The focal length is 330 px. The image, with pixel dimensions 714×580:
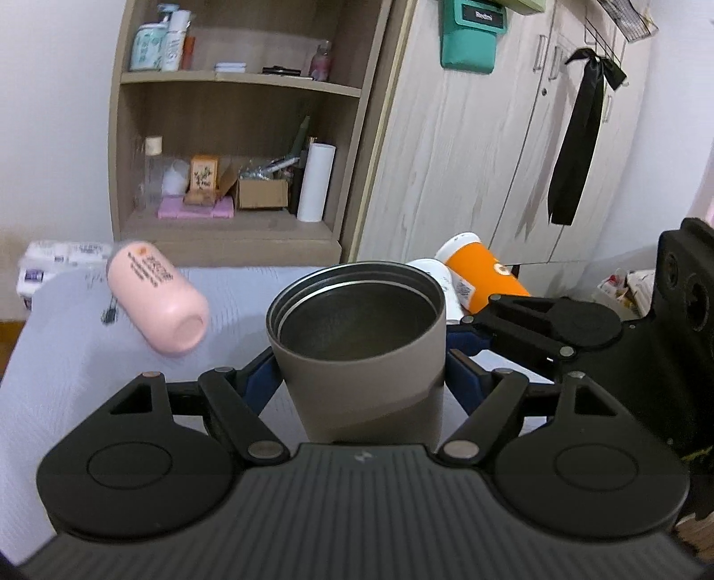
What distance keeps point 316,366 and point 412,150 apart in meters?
0.590

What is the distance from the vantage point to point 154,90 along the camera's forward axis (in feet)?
1.948

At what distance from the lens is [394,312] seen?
0.154 meters

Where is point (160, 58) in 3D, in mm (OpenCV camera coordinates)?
(-355, -387, 414)

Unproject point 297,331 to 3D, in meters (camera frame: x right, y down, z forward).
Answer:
(-0.029, 0.025, 0.147)

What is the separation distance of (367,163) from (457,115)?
8.49 inches

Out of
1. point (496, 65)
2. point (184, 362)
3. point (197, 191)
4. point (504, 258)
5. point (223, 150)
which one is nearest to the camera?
point (184, 362)

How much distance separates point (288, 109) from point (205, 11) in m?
0.362

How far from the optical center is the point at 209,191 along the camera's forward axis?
2.293 ft

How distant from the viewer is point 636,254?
1.031 meters

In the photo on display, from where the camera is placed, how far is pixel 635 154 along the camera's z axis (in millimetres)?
957

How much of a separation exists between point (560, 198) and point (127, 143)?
992 mm

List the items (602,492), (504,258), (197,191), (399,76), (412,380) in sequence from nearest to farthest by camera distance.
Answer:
(602,492) → (412,380) → (399,76) → (197,191) → (504,258)

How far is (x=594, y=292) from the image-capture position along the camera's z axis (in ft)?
2.893

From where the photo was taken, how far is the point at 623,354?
0.390 ft

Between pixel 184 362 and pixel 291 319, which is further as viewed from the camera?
pixel 184 362

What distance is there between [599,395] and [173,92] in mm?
902

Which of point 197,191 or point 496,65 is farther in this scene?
point 197,191

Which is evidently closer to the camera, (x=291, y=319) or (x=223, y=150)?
(x=291, y=319)

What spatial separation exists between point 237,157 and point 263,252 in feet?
1.073

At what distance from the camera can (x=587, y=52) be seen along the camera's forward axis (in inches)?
20.68

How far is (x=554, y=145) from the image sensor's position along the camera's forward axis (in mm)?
740

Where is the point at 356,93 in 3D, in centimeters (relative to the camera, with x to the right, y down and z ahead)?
(-0.9, -35.2, 57.1)
